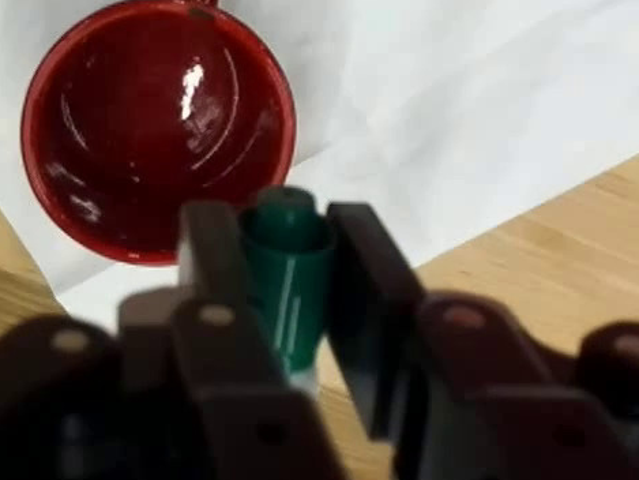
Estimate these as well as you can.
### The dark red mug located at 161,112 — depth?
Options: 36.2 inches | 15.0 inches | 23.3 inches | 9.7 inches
15.0 inches

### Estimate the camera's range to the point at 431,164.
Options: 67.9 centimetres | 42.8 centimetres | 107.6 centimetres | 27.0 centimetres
42.8 centimetres

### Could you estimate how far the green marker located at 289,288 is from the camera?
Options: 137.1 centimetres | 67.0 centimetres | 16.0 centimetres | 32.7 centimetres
16.0 centimetres

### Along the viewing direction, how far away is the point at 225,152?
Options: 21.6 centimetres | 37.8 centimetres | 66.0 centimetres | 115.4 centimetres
37.8 centimetres

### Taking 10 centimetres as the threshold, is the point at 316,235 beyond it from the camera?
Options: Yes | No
Yes

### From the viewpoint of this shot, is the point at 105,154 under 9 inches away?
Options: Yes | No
No

